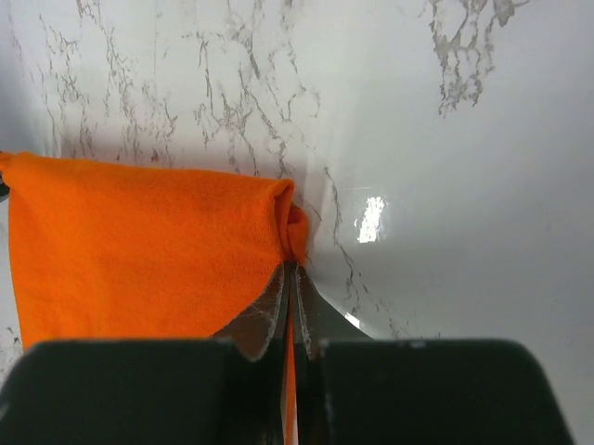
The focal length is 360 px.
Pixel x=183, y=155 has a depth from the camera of 19 cm.
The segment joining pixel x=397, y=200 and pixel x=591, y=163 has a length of 5 cm.
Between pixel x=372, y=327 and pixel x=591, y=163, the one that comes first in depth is pixel x=591, y=163.
